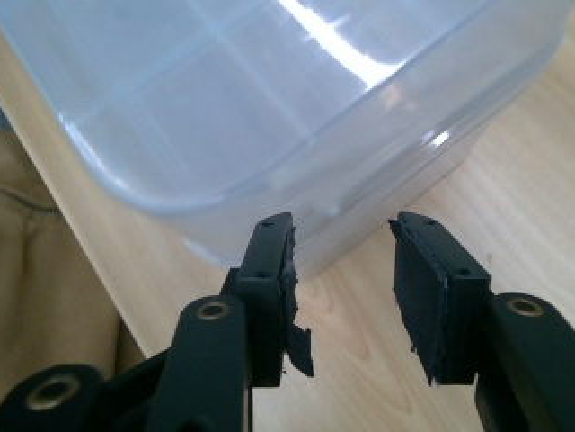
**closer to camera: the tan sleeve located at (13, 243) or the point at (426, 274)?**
The point at (426, 274).

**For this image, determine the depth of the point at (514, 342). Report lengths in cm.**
~5.8 centimetres.

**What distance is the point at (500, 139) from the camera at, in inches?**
~10.3 inches.

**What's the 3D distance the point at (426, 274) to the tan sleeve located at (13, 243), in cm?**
~28.6 centimetres.

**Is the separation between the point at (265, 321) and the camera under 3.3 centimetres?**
No.

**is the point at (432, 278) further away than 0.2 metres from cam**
No.

